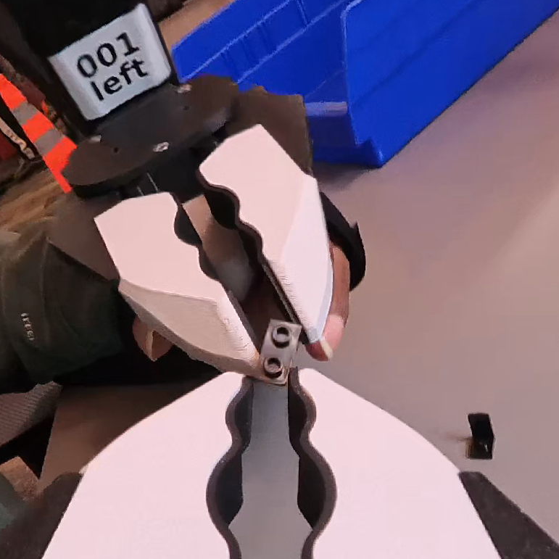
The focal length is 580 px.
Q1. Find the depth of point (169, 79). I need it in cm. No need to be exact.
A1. Somewhere near 26 cm.

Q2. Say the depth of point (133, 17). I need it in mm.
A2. The camera is 233 mm from point (133, 17).

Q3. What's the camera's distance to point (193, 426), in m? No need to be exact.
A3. Depth: 0.10 m.

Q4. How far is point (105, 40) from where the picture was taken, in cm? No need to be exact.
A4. The depth is 23 cm.

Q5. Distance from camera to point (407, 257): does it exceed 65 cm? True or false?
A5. false

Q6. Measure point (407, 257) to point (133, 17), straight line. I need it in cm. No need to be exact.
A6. Estimated: 18 cm.

